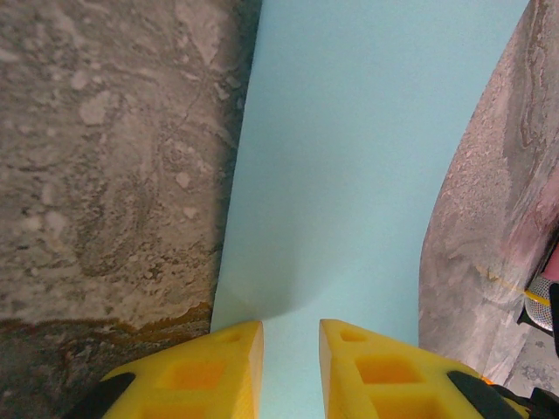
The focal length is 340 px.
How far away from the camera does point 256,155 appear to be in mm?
71

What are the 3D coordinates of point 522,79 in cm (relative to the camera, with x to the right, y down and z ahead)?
(10.5, -5.7, 14.9)

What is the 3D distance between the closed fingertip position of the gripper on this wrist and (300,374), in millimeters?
31

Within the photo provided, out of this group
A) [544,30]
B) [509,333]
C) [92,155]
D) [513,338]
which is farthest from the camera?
[513,338]

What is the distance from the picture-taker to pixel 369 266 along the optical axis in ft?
0.395

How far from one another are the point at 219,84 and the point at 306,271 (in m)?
0.057

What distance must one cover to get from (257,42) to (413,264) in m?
0.114

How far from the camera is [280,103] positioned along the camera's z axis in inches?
2.79

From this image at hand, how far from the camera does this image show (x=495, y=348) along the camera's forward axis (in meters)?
0.375

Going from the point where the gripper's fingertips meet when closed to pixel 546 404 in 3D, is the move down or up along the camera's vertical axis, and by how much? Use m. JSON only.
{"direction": "down", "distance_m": 0.061}

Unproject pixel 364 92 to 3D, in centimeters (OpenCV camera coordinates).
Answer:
(2.0, -3.0, 8.7)

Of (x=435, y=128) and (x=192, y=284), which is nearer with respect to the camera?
(x=192, y=284)

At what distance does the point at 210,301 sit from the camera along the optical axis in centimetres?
7.8

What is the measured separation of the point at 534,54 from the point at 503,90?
0.027 metres

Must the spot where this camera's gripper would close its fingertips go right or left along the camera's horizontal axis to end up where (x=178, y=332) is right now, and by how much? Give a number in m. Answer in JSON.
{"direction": "left", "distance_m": 0.024}

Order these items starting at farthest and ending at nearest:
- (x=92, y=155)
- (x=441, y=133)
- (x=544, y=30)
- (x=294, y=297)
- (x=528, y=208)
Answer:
(x=528, y=208) → (x=544, y=30) → (x=441, y=133) → (x=294, y=297) → (x=92, y=155)

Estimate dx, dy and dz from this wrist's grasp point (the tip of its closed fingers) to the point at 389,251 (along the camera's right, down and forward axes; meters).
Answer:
(0.038, -0.020, 0.033)

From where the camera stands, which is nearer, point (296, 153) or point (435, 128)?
point (296, 153)

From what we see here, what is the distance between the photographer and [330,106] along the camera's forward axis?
0.264 ft

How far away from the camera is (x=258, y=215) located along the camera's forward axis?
3.05 inches

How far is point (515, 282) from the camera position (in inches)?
12.03

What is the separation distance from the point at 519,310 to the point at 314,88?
424mm

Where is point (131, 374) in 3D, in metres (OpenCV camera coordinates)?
(-0.028, 0.031, 0.063)

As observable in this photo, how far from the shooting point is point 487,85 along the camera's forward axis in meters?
0.128

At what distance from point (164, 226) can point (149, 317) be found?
0.78 inches

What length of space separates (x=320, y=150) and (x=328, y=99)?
12 millimetres

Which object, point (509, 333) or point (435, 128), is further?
point (509, 333)
